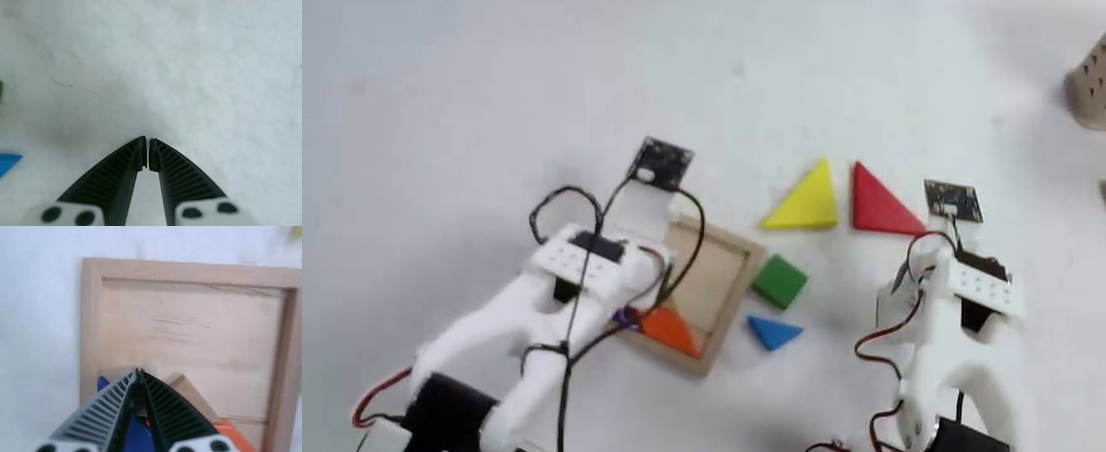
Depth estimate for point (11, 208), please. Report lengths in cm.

14.9 centimeters

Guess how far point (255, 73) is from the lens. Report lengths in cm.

10.8 centimeters

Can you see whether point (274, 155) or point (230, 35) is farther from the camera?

Point (274, 155)

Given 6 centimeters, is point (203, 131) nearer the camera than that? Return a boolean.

False

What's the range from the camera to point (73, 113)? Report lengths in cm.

11.8 centimeters

